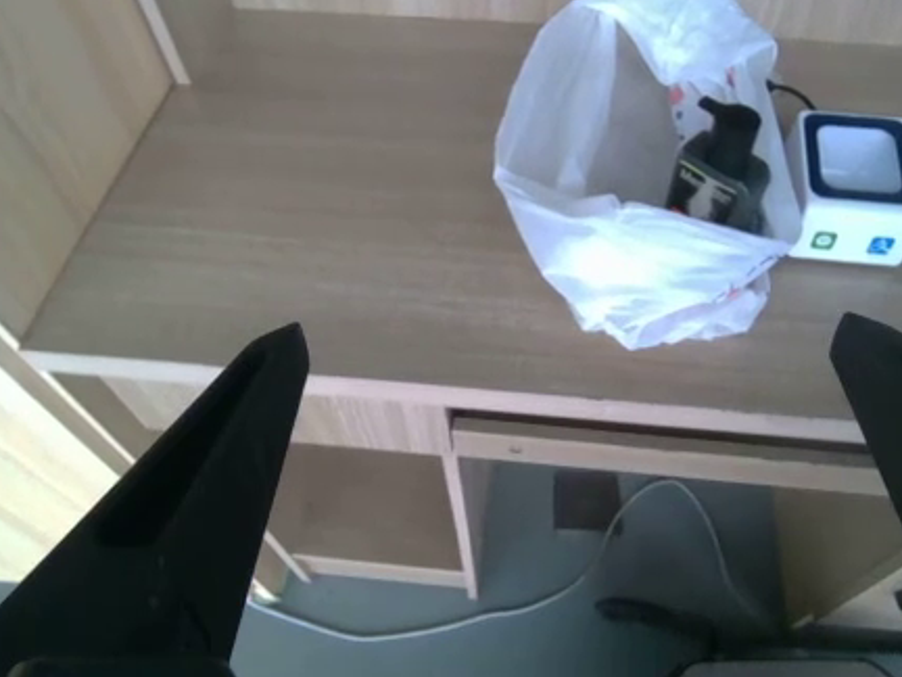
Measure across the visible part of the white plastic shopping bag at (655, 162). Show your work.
Real size ≈ 21.9 cm
Edges: (498, 185), (783, 144)
Size in pixels = √((783 - 498)² + (185 - 144)²) = 288 px
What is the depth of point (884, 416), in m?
0.113
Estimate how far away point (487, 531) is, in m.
1.132
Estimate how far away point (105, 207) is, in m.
0.579
